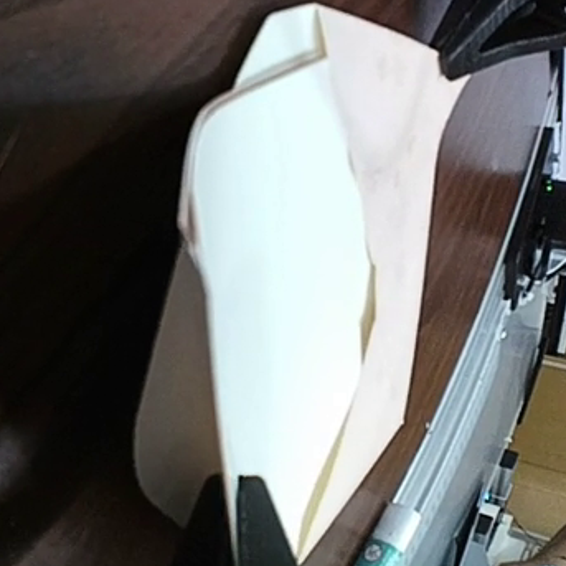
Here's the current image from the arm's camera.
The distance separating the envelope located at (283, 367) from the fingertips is 36 millimetres.
